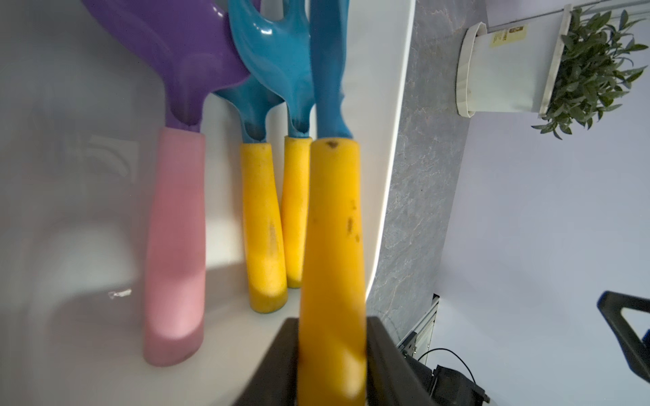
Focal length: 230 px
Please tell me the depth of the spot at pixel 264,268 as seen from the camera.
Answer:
13.9 centimetres
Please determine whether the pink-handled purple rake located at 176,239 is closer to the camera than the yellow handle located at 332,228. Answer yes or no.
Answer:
no
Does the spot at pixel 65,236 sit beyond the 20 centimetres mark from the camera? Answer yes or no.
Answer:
no
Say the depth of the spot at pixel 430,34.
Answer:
31.3 centimetres
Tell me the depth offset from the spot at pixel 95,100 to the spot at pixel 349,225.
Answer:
-2.1 centimetres
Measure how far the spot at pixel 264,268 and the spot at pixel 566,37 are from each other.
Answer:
51.5 centimetres
